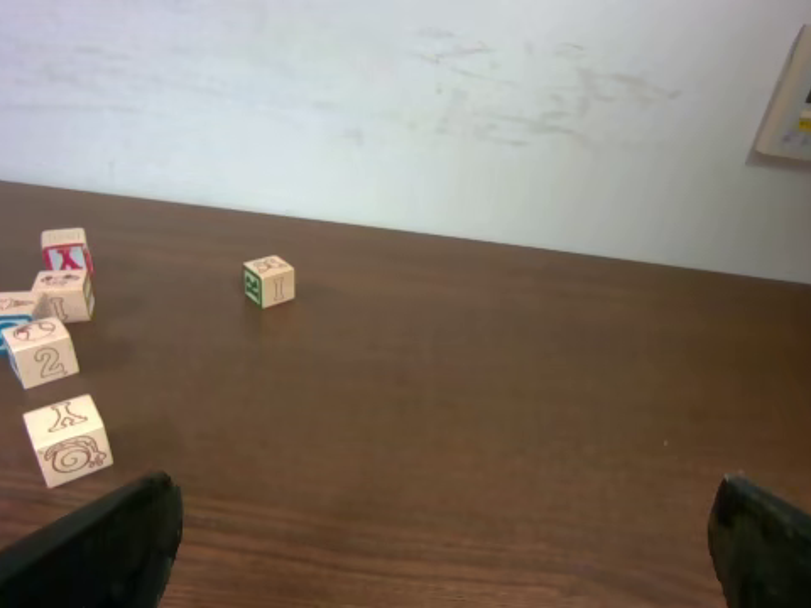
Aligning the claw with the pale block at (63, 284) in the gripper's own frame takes 0.271 m left and 0.077 m down.
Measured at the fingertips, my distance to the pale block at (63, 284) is 0.398 m.
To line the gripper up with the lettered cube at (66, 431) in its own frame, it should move 0.190 m left and 0.101 m down.
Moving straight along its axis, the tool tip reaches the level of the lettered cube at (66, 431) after 0.148 m.
